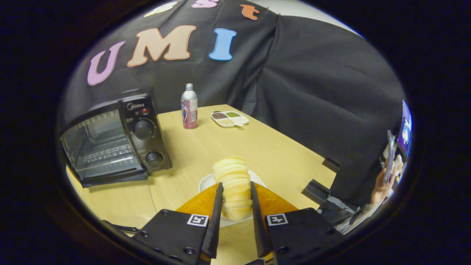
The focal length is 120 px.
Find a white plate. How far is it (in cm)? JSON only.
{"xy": [208, 181], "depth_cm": 24.3}
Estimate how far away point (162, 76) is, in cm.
45.8
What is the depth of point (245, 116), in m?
0.63
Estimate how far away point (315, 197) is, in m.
0.20
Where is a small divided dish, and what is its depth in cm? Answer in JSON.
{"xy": [228, 119], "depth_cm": 53.4}
